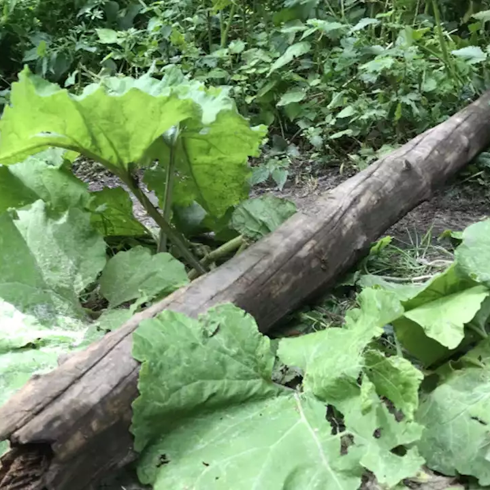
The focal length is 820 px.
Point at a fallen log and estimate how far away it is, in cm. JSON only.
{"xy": [255, 282], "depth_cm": 138.5}
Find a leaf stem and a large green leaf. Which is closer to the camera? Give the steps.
Leaf stem: pixel (168, 188), depth ≈ 154.1 cm
Large green leaf: pixel (246, 414), depth ≈ 118.2 cm
Depths: 118.2 < 154.1
Closer: large green leaf
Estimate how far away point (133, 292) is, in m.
1.435
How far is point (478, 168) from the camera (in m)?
2.141
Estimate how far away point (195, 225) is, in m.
1.676
